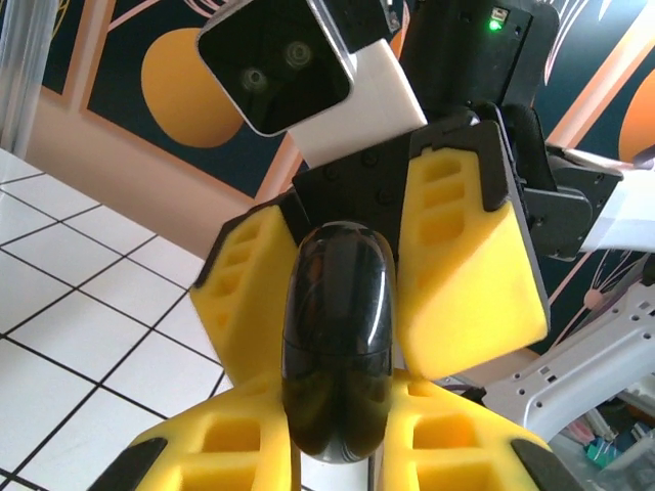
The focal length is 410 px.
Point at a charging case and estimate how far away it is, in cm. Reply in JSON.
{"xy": [338, 348], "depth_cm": 6.4}
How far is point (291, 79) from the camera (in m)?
0.136
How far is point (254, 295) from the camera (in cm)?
11.6
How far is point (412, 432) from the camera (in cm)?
6.7
